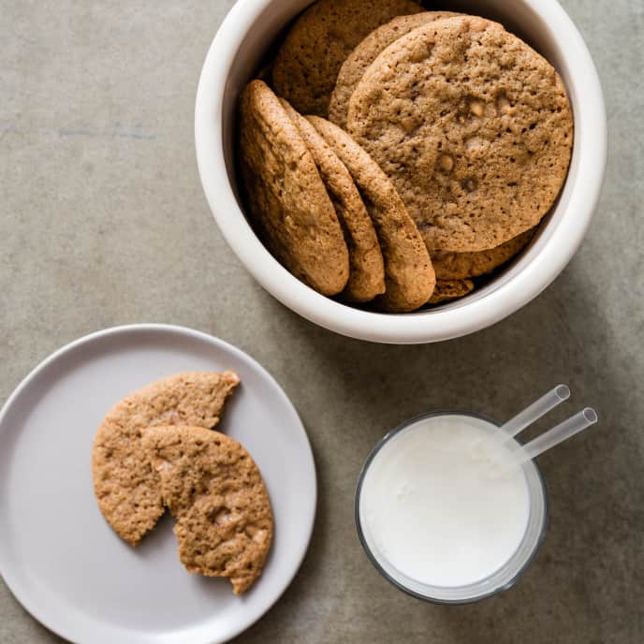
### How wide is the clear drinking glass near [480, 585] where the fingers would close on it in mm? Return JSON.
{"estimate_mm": 79}

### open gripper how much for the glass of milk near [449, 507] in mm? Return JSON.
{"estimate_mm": 81}

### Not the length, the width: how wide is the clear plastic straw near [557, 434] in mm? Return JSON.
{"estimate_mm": 7}

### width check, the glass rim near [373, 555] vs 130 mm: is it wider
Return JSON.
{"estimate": false}

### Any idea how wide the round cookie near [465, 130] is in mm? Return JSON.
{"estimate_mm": 84}

